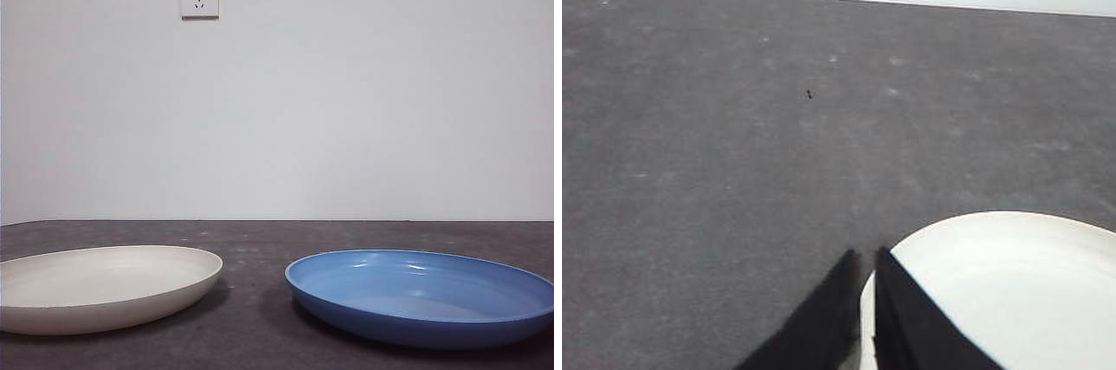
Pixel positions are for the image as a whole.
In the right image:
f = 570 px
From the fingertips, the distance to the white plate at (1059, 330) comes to 20.6 cm.
